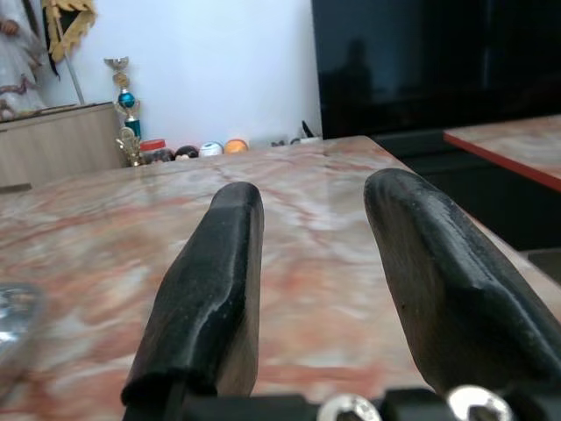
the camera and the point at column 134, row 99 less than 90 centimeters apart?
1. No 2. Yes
1.
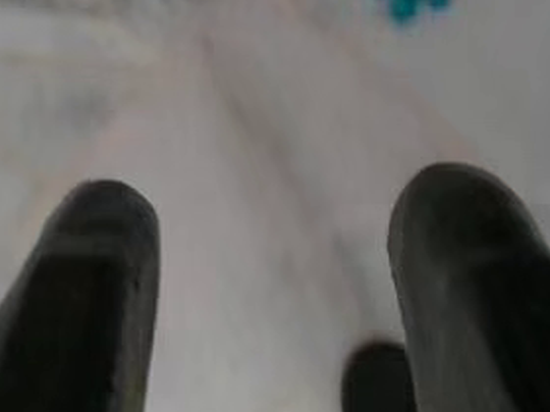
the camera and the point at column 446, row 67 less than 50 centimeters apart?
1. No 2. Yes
1.
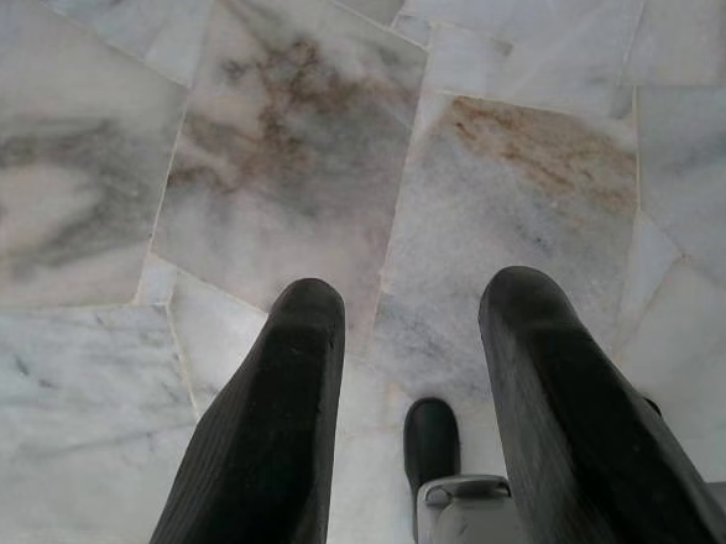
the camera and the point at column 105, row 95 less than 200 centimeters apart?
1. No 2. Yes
2.
